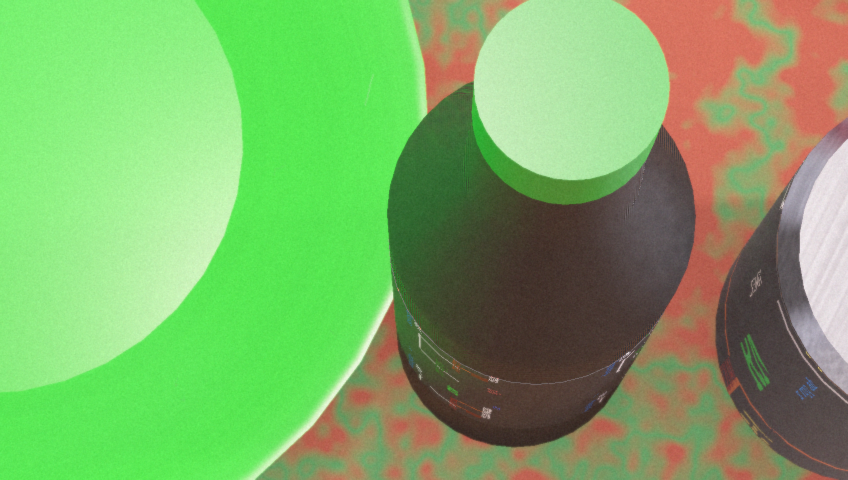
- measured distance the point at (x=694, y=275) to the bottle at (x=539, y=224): 20.5 centimeters
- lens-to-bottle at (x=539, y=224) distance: 37.1 centimeters
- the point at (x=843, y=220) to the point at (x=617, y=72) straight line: 13.4 centimeters
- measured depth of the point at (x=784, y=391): 50.0 centimeters
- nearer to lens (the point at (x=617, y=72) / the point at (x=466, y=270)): the point at (x=617, y=72)
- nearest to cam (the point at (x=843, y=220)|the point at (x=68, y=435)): the point at (x=843, y=220)
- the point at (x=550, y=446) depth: 56.1 centimeters
